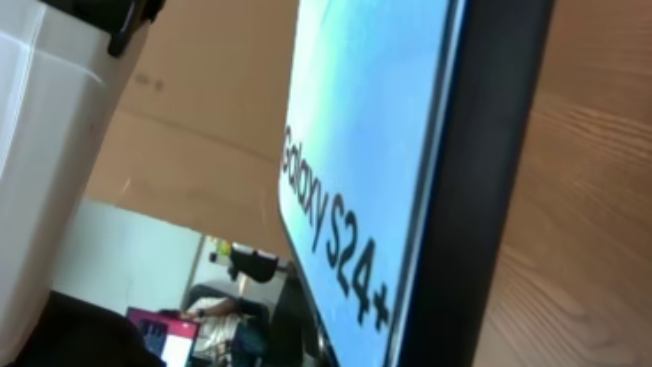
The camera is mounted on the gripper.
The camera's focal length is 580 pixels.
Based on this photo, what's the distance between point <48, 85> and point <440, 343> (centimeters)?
roughly 21.3 centimeters
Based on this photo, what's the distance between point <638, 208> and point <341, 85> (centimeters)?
roughly 45.2 centimeters
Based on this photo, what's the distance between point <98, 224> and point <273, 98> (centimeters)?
roughly 301.4 centimeters
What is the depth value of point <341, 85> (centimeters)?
roughly 7.7 centimeters
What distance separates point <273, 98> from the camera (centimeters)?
roughly 88.5 centimeters
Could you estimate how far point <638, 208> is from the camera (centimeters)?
roughly 45.3 centimeters
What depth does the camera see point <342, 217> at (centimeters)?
roughly 6.9 centimeters
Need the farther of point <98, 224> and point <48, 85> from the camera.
point <98, 224>
